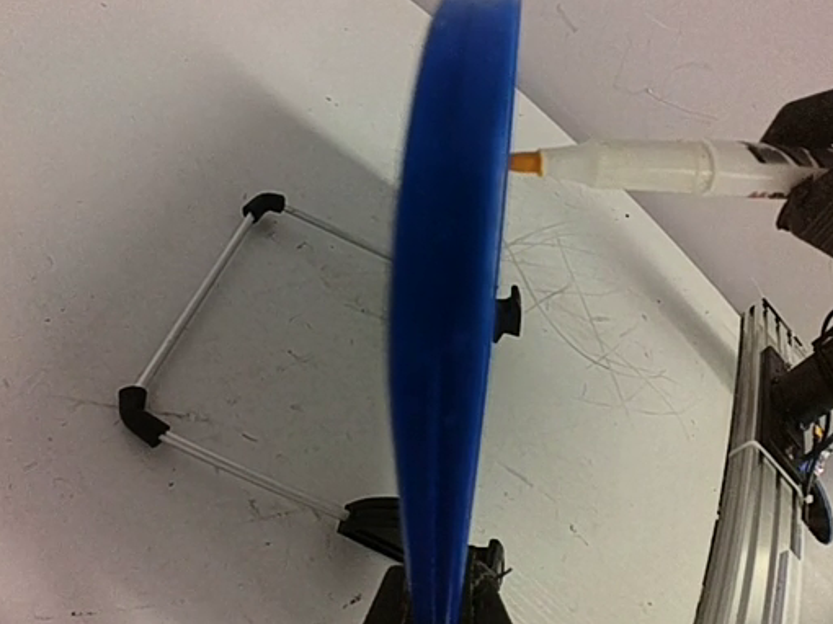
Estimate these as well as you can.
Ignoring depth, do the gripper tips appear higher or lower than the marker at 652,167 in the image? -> lower
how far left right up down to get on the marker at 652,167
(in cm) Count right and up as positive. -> (+3.4, +7.0)
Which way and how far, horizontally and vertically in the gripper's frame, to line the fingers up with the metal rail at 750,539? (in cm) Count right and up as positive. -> (+23.3, -22.8)
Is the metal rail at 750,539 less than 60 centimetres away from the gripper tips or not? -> yes
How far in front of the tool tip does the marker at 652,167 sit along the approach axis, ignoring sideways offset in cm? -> 2.3
